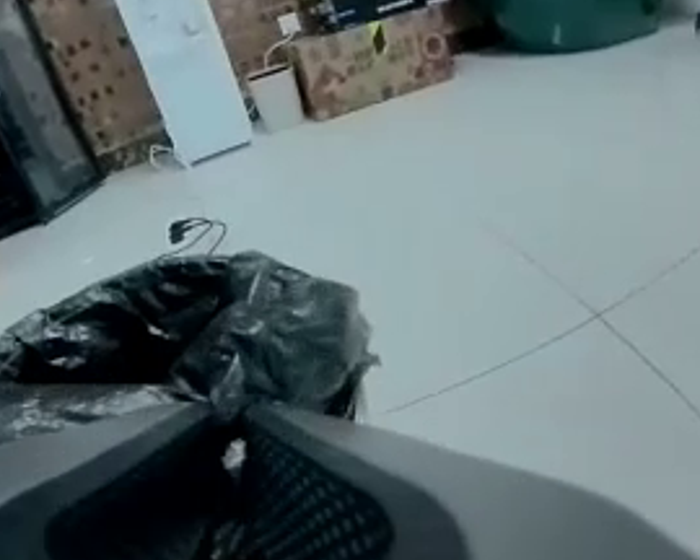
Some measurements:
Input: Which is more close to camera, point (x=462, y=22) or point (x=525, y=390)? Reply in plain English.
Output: Out of point (x=462, y=22) and point (x=525, y=390), closest to the camera is point (x=525, y=390).
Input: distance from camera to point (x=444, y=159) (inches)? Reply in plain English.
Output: As far as I can tell, point (x=444, y=159) is 38.3 inches from the camera.
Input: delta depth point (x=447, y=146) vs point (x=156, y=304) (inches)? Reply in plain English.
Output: Taking point (x=156, y=304) as the reference, point (x=447, y=146) is farther away by 31.6 inches.
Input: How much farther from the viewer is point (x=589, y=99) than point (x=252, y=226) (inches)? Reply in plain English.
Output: The difference in camera distance, point (x=589, y=99) minus point (x=252, y=226), is 7.5 inches.
